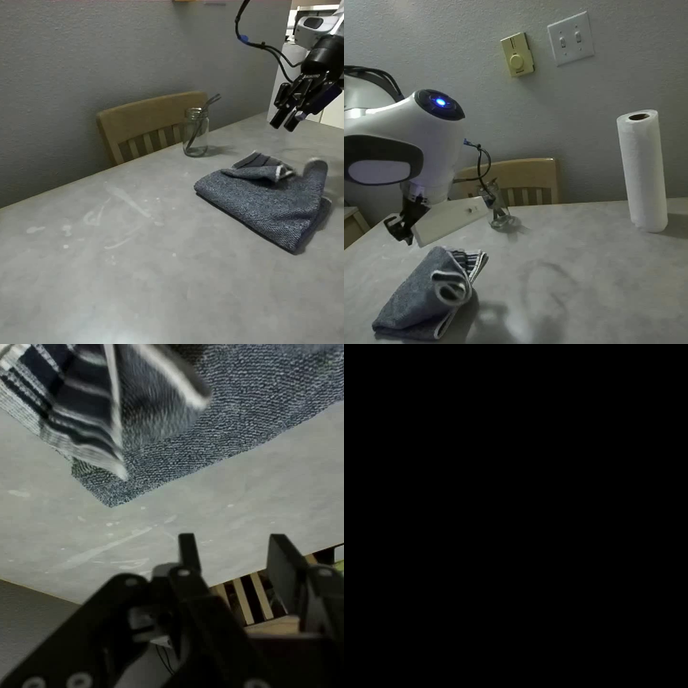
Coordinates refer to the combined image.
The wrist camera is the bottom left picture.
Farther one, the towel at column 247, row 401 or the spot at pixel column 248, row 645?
the towel at column 247, row 401

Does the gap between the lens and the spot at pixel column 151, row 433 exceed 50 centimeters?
no

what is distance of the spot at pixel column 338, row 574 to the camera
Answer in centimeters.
approx. 12.7 centimeters

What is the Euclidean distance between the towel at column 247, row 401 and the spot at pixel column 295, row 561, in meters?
approx. 0.192 meters

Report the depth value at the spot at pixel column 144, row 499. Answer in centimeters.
approx. 41.7 centimeters

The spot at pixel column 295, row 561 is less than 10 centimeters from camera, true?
no

